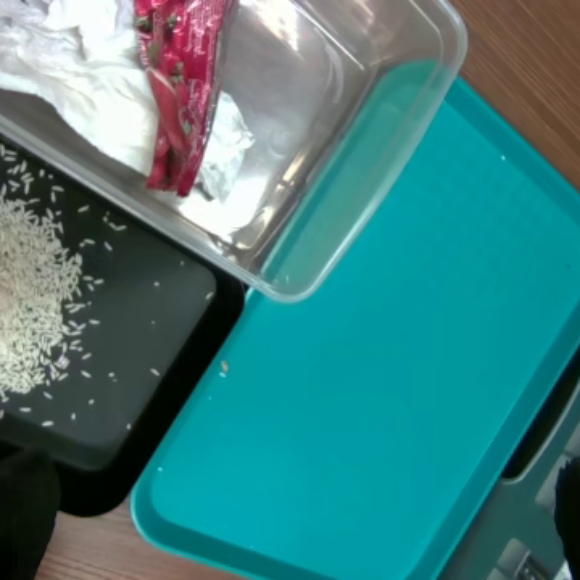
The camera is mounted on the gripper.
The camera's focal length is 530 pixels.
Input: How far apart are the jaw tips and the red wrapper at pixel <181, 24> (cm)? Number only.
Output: 27.0
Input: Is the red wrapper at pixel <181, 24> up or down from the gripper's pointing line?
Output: up
